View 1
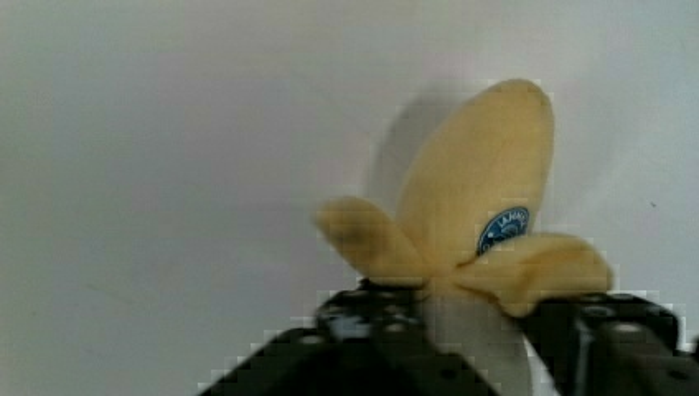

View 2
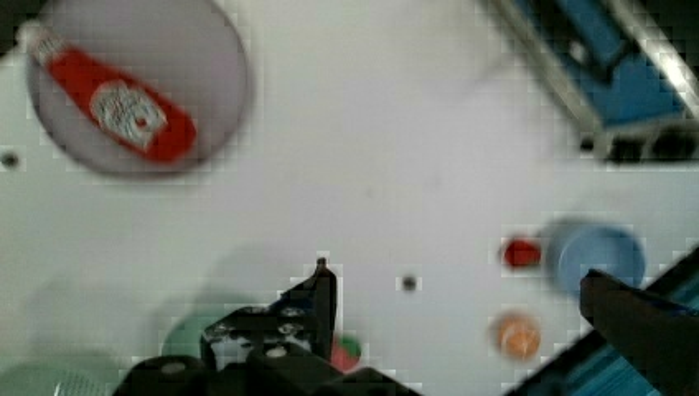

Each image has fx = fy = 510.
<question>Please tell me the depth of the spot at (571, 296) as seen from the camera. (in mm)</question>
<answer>562 mm</answer>
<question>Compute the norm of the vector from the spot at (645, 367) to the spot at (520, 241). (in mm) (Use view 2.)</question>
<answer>441 mm</answer>
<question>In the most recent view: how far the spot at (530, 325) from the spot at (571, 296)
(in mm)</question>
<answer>56 mm</answer>
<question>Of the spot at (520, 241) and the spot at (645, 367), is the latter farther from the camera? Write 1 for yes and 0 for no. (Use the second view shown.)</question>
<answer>0</answer>
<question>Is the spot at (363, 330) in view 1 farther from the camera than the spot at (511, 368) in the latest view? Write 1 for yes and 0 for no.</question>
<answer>0</answer>
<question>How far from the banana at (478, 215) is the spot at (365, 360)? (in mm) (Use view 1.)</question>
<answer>69 mm</answer>
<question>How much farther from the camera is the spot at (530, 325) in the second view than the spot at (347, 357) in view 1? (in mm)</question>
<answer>455 mm</answer>
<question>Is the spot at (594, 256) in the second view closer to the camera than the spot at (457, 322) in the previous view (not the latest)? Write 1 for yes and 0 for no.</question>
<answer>0</answer>
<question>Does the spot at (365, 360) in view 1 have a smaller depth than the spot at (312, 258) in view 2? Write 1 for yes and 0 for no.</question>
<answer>1</answer>
